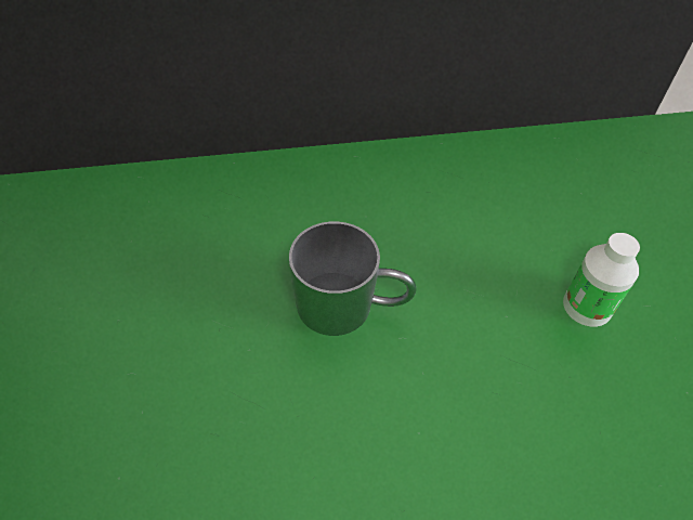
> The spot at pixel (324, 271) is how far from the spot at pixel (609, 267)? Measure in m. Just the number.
0.303
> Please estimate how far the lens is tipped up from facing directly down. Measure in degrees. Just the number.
38
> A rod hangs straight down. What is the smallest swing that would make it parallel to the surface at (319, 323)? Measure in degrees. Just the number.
4
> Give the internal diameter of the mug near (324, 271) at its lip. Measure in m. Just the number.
0.087
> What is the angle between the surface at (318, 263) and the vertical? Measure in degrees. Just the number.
4
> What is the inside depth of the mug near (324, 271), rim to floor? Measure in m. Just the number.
0.082
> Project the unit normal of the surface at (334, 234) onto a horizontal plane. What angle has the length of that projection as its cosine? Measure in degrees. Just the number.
2
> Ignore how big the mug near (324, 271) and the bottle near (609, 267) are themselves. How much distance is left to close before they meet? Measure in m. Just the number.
0.175
